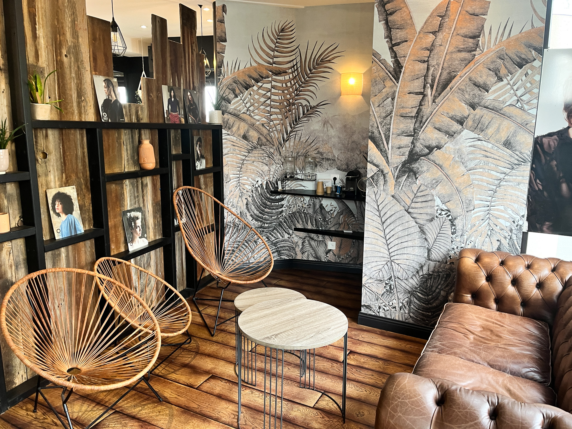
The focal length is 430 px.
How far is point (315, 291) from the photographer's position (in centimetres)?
416

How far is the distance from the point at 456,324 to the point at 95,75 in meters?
2.68

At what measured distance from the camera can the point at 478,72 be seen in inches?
108

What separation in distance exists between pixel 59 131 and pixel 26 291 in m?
0.95

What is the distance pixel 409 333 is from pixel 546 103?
1.81m

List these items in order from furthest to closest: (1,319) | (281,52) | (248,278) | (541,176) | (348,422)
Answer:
(281,52), (248,278), (541,176), (348,422), (1,319)

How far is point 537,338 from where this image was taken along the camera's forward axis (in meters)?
2.33

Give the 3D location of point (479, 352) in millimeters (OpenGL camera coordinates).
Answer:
(979, -698, -2182)

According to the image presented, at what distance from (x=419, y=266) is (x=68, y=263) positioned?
2360 millimetres

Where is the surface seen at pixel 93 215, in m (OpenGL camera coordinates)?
(-1.25, -0.01, -2.82)

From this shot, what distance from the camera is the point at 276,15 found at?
13.9ft

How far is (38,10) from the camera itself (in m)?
2.37

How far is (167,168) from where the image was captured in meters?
3.41

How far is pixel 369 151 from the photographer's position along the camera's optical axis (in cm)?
314

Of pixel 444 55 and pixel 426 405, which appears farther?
pixel 444 55

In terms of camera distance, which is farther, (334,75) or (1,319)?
(334,75)

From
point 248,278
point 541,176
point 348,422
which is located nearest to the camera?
point 348,422

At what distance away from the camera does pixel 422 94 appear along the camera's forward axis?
9.53 ft

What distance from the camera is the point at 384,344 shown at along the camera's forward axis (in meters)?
3.12

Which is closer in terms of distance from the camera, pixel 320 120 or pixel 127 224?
pixel 127 224

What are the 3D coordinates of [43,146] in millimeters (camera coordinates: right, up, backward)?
(-1396, 391, -2494)

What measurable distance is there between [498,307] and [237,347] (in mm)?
1624

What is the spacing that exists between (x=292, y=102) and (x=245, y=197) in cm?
108
